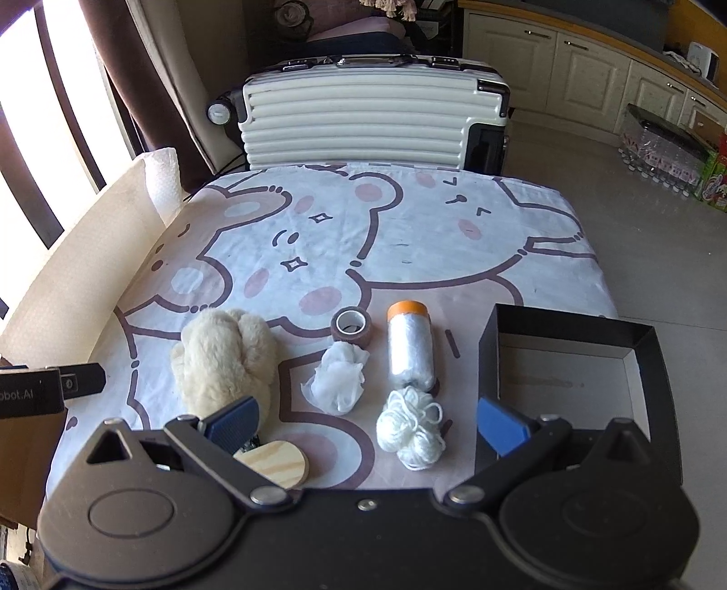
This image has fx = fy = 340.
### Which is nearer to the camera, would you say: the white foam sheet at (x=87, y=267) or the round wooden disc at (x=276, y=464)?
round wooden disc

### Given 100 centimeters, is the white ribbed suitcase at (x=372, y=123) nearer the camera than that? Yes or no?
yes

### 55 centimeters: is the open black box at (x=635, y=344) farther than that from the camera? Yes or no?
no

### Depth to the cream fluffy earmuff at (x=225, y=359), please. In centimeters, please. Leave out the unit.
28

